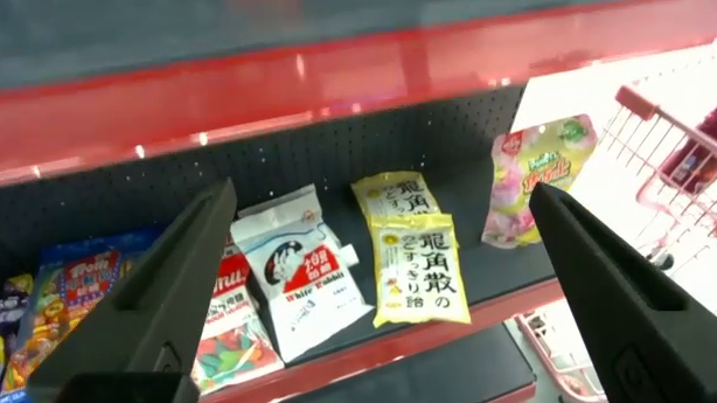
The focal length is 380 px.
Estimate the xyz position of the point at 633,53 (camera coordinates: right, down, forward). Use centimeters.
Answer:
(18.7, -10.1, 26.2)

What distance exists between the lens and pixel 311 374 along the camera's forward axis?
1.649 feet

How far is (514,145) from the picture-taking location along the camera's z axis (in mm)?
531

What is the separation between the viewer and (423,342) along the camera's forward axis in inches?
21.18

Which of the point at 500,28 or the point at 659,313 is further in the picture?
the point at 500,28

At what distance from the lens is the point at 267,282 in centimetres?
53.2

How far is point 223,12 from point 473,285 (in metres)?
0.494

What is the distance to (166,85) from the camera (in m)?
0.191

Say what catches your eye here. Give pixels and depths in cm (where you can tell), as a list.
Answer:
- pink cart [673, 146]: 57.2 cm
- white bag [305, 269]: 54.5 cm
- pink-green pouch [537, 175]

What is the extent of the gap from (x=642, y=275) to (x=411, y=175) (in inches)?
24.69

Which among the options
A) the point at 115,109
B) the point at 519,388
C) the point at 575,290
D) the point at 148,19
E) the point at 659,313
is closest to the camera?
the point at 659,313

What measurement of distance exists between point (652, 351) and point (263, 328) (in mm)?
491

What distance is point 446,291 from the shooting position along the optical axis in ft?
1.778

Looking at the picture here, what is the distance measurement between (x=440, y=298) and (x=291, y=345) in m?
0.214

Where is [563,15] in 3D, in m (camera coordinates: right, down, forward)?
(0.127, -0.115, 0.239)

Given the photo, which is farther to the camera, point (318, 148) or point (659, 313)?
point (318, 148)

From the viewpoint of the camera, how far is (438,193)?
70.6 centimetres

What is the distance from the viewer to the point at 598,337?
0.095 m
